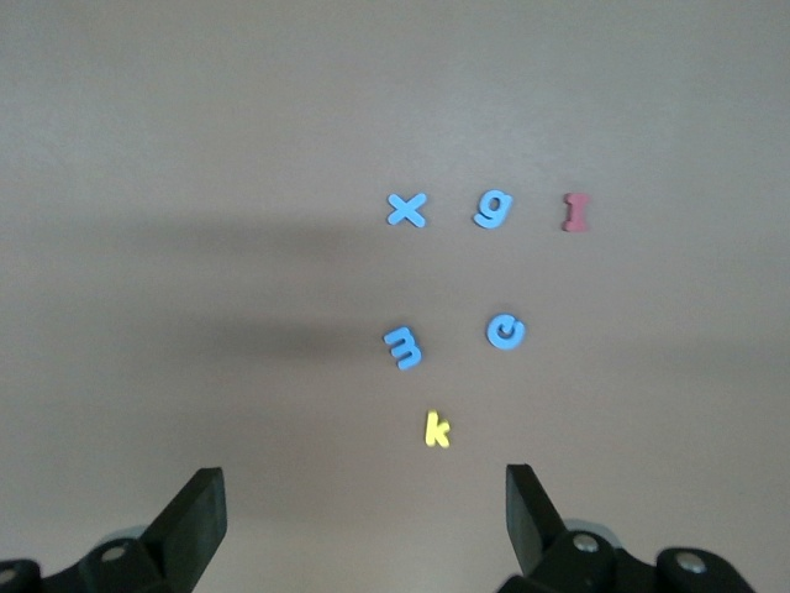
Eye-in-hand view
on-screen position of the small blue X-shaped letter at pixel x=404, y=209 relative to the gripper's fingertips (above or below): above
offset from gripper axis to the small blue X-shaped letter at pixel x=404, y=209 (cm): right 2, up 11
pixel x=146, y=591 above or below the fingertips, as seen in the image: below
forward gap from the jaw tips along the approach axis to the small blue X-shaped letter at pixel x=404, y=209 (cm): 26
